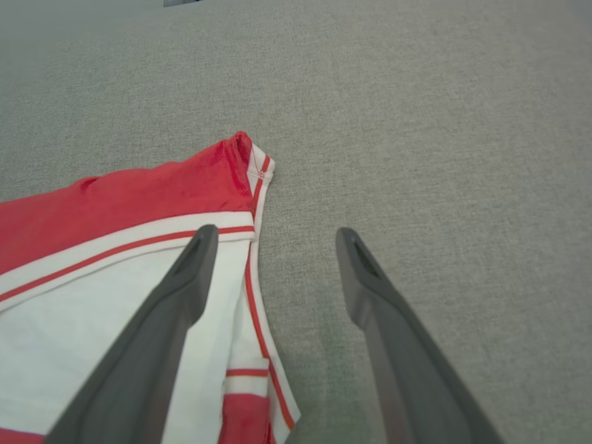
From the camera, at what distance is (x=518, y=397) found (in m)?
0.146

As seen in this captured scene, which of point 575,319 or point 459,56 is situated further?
point 459,56

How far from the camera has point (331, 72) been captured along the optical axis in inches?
9.10

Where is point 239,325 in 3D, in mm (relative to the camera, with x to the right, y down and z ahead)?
(-30, 55, 157)

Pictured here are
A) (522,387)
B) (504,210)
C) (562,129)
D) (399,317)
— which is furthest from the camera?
(562,129)

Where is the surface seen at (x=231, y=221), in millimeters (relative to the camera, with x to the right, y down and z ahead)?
(-37, 0, 170)

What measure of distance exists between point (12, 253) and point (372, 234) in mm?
201

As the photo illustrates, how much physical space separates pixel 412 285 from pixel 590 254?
3.96 inches

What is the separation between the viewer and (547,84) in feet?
0.714

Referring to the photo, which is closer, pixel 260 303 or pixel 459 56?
pixel 260 303

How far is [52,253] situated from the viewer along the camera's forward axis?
153mm

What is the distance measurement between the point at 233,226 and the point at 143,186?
58 millimetres

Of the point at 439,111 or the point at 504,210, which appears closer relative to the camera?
the point at 504,210

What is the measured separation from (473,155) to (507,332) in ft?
0.349

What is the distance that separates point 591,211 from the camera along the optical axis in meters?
0.176

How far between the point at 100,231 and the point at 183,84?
14.0cm

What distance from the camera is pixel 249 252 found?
17.2cm

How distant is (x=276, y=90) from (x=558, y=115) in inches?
7.74

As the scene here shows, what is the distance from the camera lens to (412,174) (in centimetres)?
19.0

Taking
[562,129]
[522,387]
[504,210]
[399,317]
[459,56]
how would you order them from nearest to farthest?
[399,317] < [522,387] < [504,210] < [562,129] < [459,56]

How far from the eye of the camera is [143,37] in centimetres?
27.8

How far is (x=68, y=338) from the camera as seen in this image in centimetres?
14.7

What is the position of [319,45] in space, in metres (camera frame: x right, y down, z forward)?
(0.019, -0.148, 0.248)
